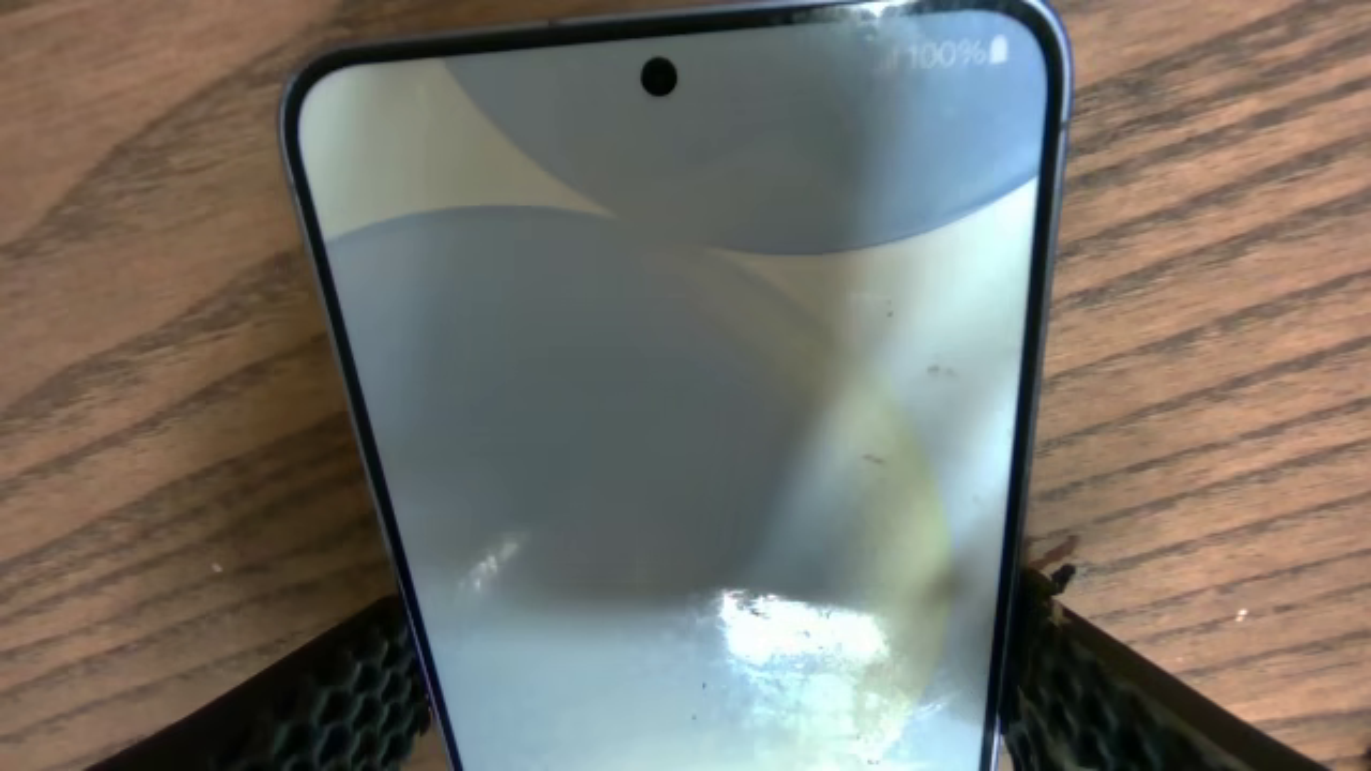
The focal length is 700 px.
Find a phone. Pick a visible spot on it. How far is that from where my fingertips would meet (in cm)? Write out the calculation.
Where the fingertips would meet: at (680, 633), depth ~ 9.5 cm
Phone: at (682, 223), depth ~ 6.8 cm
Forward = object depth - fingertip depth = 6.8 - 9.5 = -2.7 cm
Right of the fingertips ~ 0.0 cm
Down from the fingertips ~ -5.0 cm
Distance = sqrt(forward**2 + right**2 + down**2) = sqrt((-2.7)**2 + 0.0**2 + (-5.0)**2) = 5.7 cm
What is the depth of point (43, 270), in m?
0.081
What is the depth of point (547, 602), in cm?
8.5
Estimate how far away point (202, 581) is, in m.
0.096
